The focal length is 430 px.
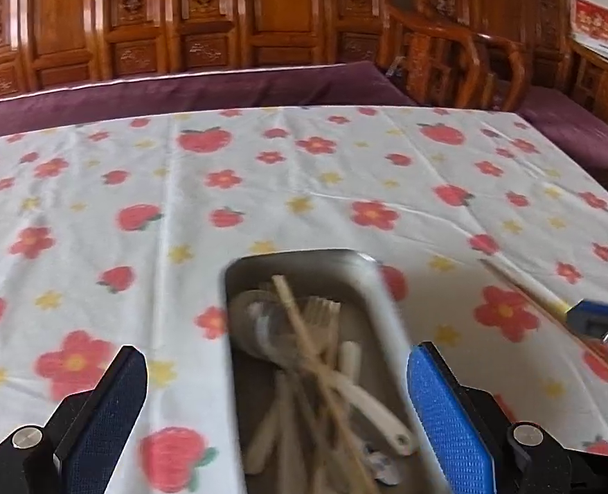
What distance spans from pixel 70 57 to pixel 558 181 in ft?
4.39

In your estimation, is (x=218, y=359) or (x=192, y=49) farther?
(x=192, y=49)

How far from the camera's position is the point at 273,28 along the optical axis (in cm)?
119.6

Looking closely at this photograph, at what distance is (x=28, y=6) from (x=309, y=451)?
4.738 feet

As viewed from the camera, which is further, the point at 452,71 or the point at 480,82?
the point at 452,71

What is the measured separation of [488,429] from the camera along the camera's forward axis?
0.08 meters

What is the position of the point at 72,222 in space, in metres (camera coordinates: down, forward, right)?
(-0.028, 0.435, -0.264)

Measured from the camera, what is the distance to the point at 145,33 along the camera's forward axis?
1.12 meters

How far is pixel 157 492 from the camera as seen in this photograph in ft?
0.76

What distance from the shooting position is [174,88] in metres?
1.06

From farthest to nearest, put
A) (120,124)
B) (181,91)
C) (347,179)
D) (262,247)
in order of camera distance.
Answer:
(181,91), (120,124), (347,179), (262,247)

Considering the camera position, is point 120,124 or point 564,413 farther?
point 120,124

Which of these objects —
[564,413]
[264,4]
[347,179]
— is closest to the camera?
[564,413]

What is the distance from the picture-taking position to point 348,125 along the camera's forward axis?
0.66m

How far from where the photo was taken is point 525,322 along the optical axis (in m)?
0.37

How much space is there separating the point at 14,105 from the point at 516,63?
135.8 centimetres

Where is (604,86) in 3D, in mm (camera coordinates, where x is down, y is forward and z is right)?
(-574, 1189, 1109)

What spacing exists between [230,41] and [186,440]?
3.963ft

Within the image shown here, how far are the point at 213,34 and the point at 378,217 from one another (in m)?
0.99

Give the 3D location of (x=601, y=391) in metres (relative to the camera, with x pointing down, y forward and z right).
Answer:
(0.132, 0.304, 0.274)

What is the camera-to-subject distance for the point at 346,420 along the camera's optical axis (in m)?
0.27

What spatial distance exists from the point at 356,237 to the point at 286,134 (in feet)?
0.82

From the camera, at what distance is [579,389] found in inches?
12.09
